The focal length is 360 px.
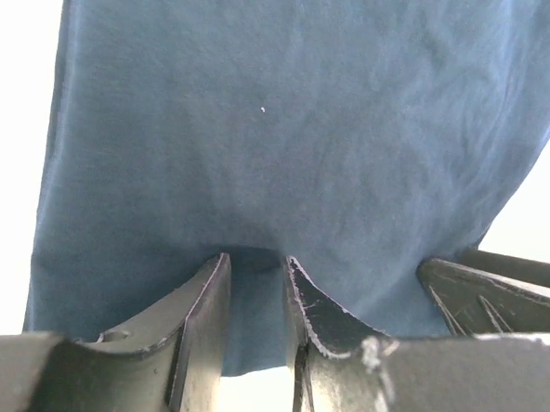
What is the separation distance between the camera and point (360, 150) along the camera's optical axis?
6.30 inches

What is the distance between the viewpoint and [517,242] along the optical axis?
0.905 ft

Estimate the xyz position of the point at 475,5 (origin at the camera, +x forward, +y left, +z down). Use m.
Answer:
(0.160, -0.090, -0.090)

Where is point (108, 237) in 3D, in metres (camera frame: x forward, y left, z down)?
(0.119, 0.055, 0.010)

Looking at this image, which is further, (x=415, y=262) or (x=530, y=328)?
(x=415, y=262)

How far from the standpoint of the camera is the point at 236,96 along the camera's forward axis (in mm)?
127

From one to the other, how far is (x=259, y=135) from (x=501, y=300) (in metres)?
0.138

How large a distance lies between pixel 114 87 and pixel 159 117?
1.6cm

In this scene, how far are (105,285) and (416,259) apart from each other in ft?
0.527

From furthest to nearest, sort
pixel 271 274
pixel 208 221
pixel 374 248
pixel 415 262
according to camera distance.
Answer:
1. pixel 415 262
2. pixel 374 248
3. pixel 271 274
4. pixel 208 221

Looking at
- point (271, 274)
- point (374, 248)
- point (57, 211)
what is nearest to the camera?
point (57, 211)

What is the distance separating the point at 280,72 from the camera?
13.2cm

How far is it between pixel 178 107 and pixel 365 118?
0.080 meters

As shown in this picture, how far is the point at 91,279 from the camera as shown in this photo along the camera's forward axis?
0.122 meters

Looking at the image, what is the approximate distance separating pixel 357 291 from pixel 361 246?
0.026 meters

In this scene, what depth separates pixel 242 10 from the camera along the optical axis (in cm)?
11.7

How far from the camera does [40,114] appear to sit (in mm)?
109

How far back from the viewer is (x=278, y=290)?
0.164 m

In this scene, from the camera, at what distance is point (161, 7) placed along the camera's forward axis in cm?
10.5

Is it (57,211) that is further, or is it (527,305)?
(527,305)

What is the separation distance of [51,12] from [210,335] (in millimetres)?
102

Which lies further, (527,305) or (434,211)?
(434,211)

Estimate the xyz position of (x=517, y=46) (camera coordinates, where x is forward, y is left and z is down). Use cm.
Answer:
(18.7, -12.7, -8.3)
